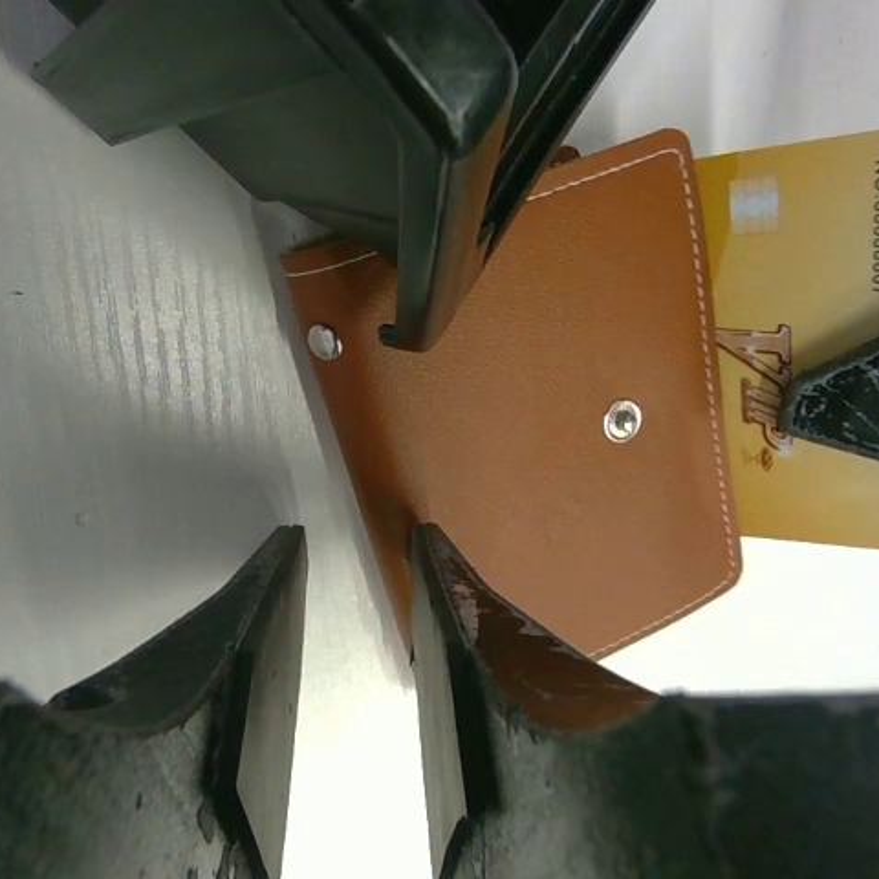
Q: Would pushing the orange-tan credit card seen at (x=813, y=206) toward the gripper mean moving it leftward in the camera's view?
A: yes
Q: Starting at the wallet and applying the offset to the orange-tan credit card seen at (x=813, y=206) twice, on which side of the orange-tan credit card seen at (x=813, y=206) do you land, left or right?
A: right
